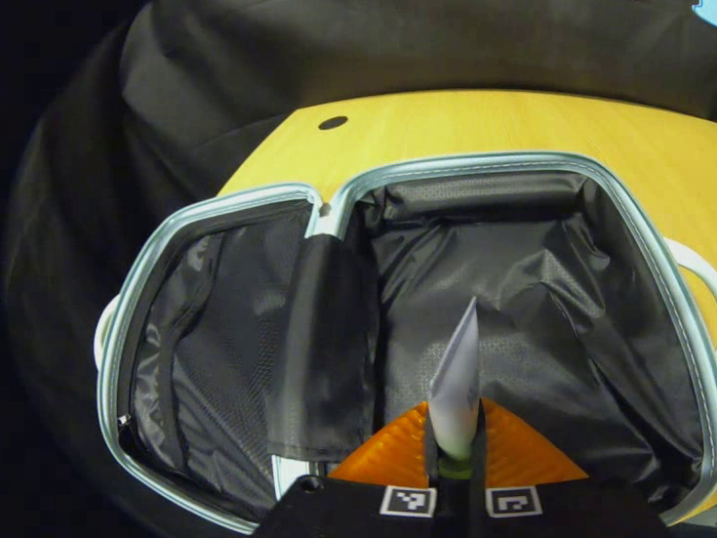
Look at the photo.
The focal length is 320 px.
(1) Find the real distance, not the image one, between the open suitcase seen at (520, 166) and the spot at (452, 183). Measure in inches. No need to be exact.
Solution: About 2 in.
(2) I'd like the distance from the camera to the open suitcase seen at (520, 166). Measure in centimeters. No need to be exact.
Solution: About 21 cm.
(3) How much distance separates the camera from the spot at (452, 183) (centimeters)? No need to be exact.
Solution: About 24 cm.
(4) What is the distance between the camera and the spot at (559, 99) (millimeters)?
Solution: About 417 mm.
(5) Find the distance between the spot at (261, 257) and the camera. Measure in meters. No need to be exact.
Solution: About 0.28 m.
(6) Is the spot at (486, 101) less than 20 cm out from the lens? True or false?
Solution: False.
